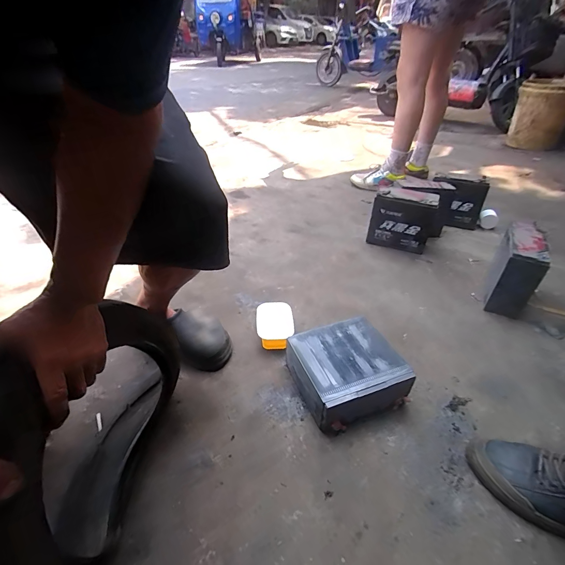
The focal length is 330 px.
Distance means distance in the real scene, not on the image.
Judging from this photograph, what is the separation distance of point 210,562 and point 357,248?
0.895 metres

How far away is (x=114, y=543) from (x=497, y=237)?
1.292 meters

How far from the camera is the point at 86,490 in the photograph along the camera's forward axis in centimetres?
50.1

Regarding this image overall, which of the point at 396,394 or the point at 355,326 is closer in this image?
the point at 396,394

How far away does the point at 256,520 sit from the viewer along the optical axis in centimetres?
47.4

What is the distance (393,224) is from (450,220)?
32.1cm

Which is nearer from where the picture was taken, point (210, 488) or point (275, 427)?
point (210, 488)

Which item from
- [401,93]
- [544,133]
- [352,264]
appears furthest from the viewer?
[544,133]

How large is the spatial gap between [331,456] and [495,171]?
182.9cm

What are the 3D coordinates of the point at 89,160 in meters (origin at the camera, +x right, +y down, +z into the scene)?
(-0.188, -0.119, 0.321)

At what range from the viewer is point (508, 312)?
0.835 m

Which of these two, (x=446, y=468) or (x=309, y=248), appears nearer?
(x=446, y=468)

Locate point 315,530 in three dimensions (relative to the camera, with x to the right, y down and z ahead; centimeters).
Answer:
(4.6, 34.9, 46.5)

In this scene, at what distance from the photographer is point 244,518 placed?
477 mm

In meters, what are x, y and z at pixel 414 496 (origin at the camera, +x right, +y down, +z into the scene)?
(0.202, 0.328, 0.506)

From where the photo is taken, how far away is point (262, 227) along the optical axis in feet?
4.011

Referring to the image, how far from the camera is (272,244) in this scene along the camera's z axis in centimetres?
111.8

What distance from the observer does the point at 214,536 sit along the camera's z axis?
46.0 cm

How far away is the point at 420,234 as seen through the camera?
41.23 inches

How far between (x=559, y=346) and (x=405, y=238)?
0.490 metres

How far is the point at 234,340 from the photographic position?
76.1 cm

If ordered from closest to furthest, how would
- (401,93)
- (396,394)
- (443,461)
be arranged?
(443,461) → (396,394) → (401,93)

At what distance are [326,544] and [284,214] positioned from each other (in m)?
1.092
